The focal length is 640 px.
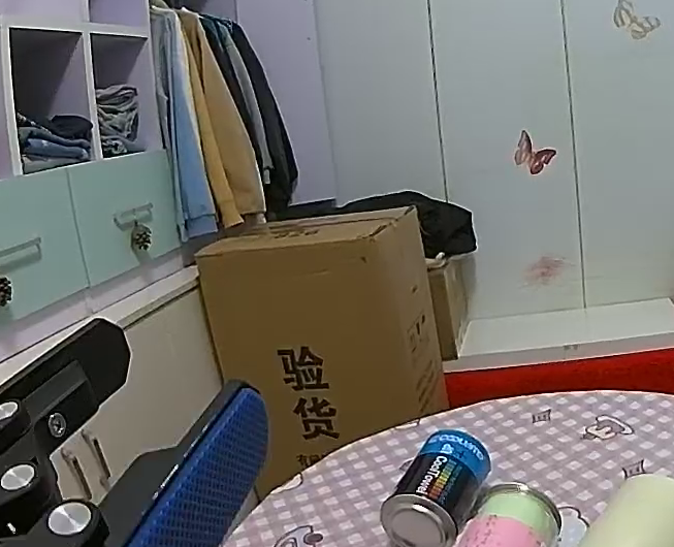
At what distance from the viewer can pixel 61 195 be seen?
46.01 inches

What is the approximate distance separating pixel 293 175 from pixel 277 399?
0.746 m

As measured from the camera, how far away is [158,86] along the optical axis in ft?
4.881

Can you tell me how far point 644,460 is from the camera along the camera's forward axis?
1.764 ft

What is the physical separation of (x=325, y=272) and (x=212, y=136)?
1.622ft

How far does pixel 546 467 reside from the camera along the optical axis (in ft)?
1.891

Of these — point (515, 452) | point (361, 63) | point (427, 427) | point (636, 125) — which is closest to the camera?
point (515, 452)

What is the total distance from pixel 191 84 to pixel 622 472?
1.318 metres

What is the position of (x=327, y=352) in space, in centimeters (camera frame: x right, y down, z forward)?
(-2.3, 16.5, 134.7)

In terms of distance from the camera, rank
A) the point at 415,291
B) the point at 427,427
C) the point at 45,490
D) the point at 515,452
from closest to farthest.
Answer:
the point at 45,490 → the point at 515,452 → the point at 427,427 → the point at 415,291

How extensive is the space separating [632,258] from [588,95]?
1.695 feet

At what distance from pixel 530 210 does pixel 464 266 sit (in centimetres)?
26.7

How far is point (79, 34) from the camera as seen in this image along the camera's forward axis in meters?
1.231

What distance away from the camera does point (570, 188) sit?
70.35 inches

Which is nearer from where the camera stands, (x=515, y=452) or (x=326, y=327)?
(x=515, y=452)

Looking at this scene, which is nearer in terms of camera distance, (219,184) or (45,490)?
(45,490)

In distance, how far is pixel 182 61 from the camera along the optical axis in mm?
1483

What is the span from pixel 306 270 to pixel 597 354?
813mm

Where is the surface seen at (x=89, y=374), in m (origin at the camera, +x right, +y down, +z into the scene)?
(-0.063, 0.025, 0.149)

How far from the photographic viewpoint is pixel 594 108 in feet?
5.596

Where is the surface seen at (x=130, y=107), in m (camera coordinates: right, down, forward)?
(-0.524, -0.381, 1.479)

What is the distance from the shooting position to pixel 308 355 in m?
1.364
